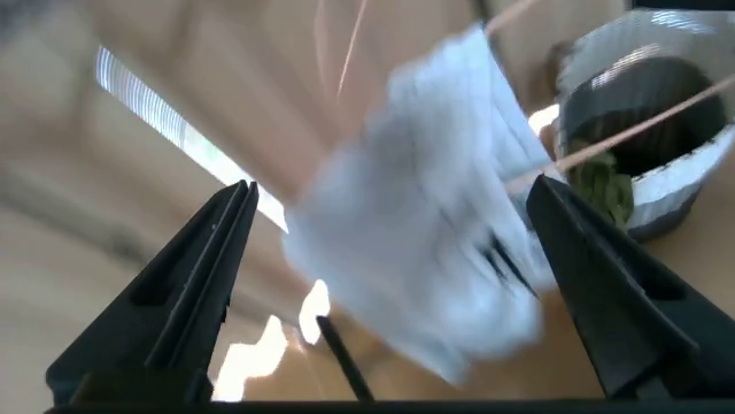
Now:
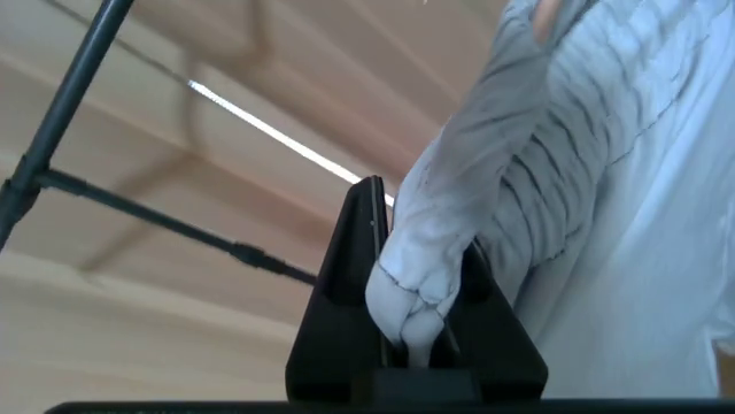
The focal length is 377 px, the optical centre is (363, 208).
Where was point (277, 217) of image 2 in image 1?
[154, 204]
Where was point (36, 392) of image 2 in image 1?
out of view
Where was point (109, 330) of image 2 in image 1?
out of view
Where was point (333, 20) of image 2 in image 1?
[254, 39]
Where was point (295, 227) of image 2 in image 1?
[172, 215]
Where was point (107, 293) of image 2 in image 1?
out of view
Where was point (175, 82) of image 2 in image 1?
[71, 52]
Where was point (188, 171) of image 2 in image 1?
[64, 142]
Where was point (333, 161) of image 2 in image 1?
[225, 163]
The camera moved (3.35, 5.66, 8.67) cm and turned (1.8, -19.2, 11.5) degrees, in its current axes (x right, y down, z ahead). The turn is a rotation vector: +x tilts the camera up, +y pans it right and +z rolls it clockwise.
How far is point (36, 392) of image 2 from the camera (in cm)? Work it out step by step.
Match in image 1: out of view, so can't triangulate
Estimated depth ≈ 79.1 cm
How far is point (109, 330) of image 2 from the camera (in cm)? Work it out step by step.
Match in image 1: out of view, so can't triangulate
Estimated depth ≈ 77.8 cm
